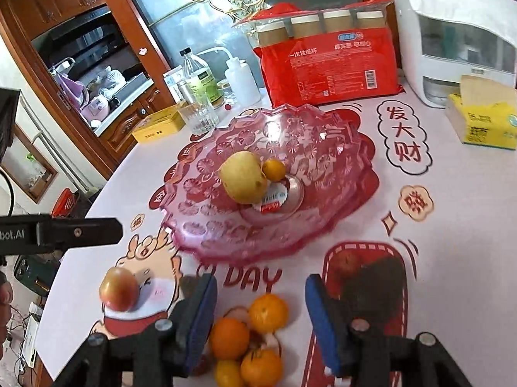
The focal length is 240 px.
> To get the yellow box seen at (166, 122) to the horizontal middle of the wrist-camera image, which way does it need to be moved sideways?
right
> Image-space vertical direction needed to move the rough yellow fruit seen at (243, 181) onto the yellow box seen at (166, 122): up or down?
up
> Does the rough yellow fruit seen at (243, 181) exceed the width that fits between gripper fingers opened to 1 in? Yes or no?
yes
